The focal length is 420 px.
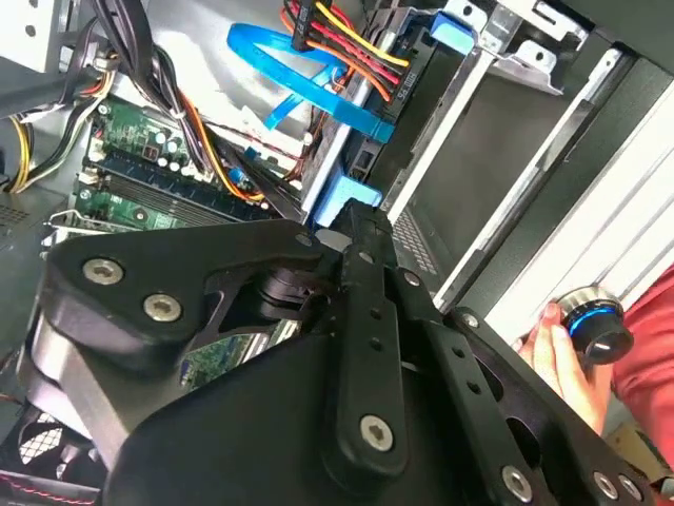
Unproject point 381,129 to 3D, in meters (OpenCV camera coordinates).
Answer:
(0.020, -0.051, 0.175)

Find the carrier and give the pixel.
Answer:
(348,194)

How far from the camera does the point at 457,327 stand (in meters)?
0.115

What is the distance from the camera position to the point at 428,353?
3.67 inches

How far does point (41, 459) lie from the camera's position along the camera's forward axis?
0.303 metres

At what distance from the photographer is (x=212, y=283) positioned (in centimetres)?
8.6

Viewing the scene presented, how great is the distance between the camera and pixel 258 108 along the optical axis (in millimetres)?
323

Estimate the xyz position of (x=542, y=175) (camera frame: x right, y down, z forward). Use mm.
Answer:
(90, -33, 181)

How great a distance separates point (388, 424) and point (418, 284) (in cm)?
6.6

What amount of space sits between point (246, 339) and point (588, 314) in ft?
1.081

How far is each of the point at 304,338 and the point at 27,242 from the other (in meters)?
0.302

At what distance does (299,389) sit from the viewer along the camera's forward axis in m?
0.072

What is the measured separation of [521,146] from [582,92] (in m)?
0.056

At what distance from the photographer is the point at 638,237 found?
404mm

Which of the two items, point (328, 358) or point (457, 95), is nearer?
point (328, 358)

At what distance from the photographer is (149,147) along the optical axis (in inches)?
12.14

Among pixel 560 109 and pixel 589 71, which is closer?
pixel 589 71

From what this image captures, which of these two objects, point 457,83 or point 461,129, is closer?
point 457,83
